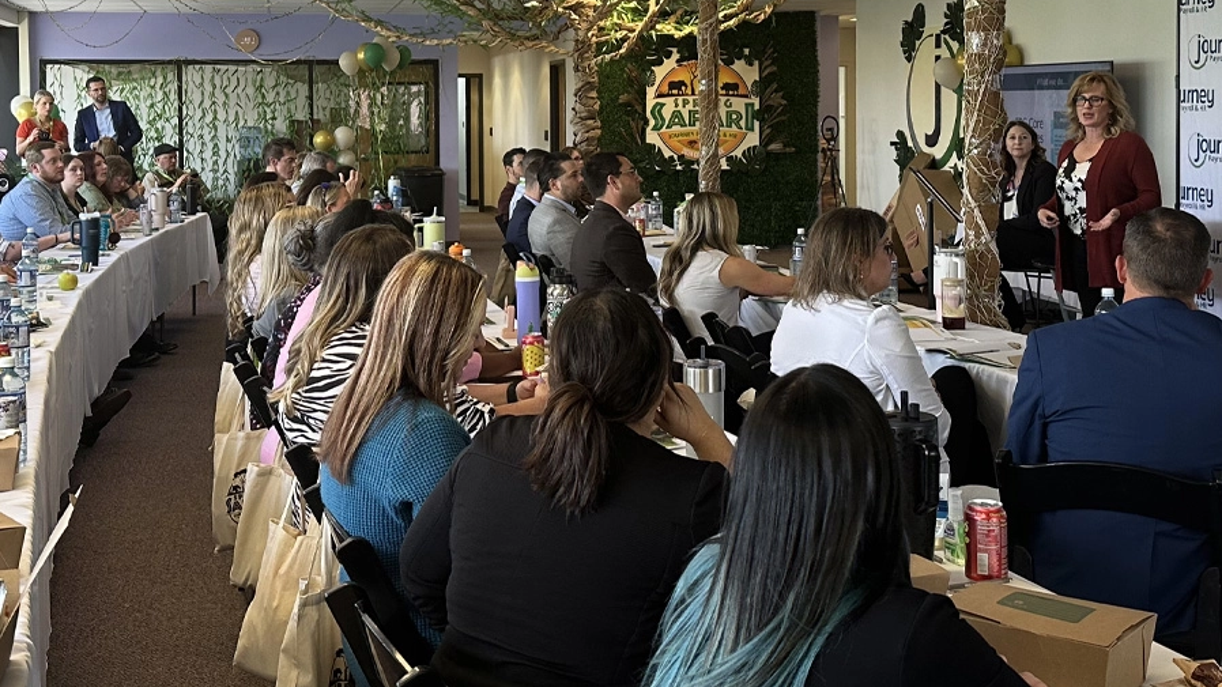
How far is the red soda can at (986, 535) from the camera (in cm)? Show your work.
Edges: (986, 498), (986, 580)
True size ~ 14.1 cm
Size in pixels = 580 - 498 = 82 px
Focal length ~ 1520 px
Distance = focal length * true size / size in pixels = 1520 * 14.1 / 82 = 261.4 cm
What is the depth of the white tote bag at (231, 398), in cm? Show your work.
Edges: (232, 364), (225, 434)
True size ~ 25.1 cm
Size in pixels = sqrt((232 - 225)**2 + (434 - 364)**2) = 70 px
Distance = focal length * true size / size in pixels = 1520 * 25.1 / 70 = 545.0 cm
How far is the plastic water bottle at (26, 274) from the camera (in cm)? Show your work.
Edges: (29, 230), (30, 319)
True size ~ 38.6 cm
Size in pixels = sqrt((30 - 29)**2 + (319 - 230)**2) = 89 px
Distance = focal length * true size / size in pixels = 1520 * 38.6 / 89 = 659.2 cm
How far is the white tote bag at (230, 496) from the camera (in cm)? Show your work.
Edges: (245, 429), (219, 549)
True size ~ 40.3 cm
Size in pixels = sqrt((245 - 219)**2 + (549 - 429)**2) = 123 px
Distance = focal length * true size / size in pixels = 1520 * 40.3 / 123 = 498.0 cm
